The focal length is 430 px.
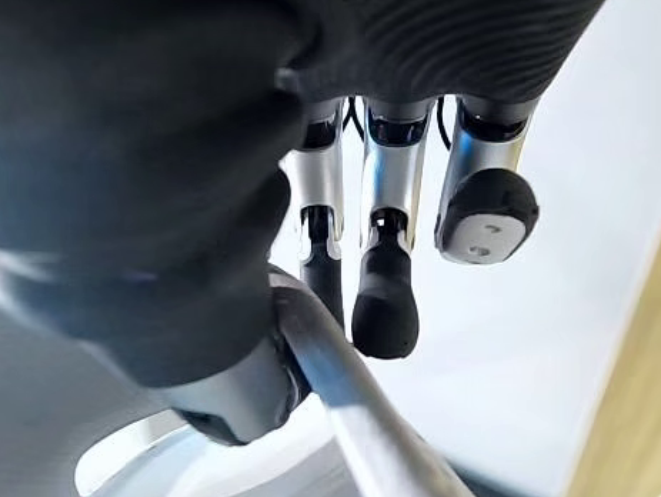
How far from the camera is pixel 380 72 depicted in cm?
7.0

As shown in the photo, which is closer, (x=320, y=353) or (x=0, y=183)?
(x=0, y=183)

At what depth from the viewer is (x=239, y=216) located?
6.1cm

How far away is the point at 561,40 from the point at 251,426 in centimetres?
8.6

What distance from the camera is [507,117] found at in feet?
0.335

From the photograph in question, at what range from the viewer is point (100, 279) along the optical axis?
5.4 cm

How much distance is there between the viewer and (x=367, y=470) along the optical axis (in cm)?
6.5

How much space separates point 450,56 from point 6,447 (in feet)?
0.459

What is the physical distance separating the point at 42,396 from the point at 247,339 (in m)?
0.076

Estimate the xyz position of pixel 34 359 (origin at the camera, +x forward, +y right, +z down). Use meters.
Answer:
(0.111, -0.074, 0.028)

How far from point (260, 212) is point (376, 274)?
0.233 ft

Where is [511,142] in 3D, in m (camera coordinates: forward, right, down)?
(0.108, 0.046, -0.027)

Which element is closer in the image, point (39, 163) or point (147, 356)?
point (39, 163)

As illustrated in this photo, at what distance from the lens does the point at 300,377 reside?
0.283ft

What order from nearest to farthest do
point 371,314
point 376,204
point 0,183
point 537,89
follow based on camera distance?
point 0,183 < point 537,89 < point 371,314 < point 376,204

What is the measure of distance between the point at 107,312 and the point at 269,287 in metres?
0.028

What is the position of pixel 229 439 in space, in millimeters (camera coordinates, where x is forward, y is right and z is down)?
(81, -19, 36)

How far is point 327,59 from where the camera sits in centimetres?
6.4

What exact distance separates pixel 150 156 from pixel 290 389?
0.055 m

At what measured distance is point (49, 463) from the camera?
4.85 inches

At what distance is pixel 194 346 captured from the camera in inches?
2.65

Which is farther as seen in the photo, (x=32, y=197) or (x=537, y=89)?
(x=537, y=89)

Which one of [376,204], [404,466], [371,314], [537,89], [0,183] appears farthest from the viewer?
[376,204]
